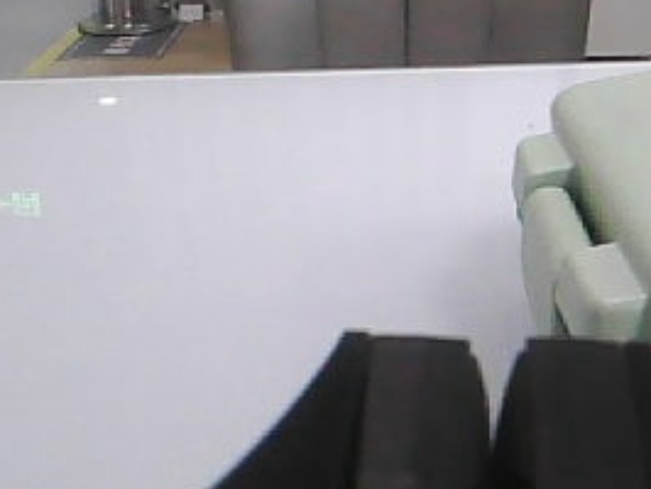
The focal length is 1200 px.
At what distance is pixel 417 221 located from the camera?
0.665 m

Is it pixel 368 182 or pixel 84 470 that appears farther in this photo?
pixel 368 182

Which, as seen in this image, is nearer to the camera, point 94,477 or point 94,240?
point 94,477

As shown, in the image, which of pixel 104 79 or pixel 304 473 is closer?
pixel 304 473

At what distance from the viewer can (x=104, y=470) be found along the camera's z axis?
475 millimetres

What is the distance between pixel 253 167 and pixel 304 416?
65.8 centimetres

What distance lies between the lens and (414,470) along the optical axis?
93 millimetres

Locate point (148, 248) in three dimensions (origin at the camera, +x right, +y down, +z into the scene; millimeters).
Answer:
(-92, 1, 657)

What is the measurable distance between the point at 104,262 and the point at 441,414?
0.557 m

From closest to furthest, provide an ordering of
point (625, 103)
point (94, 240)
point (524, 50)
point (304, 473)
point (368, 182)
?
point (304, 473) → point (625, 103) → point (94, 240) → point (368, 182) → point (524, 50)

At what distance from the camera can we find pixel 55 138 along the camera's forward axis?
2.714ft

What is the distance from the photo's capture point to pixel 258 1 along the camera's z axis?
1537mm

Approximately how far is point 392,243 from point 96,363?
0.170 meters

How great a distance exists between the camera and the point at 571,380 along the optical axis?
0.105m

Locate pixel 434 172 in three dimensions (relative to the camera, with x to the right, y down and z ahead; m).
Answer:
(0.066, -0.044, 0.729)

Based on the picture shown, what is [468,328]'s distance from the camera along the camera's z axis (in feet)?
1.805

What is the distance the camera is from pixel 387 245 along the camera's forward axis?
638mm

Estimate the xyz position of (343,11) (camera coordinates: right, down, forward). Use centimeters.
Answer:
(2.3, -31.5, 161.4)

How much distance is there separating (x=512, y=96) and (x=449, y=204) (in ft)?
0.652

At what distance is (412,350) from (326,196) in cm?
59.5

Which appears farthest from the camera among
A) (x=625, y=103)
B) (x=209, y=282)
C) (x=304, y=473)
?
(x=209, y=282)

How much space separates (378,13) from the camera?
162.4 centimetres

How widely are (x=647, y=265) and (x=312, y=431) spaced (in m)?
0.305
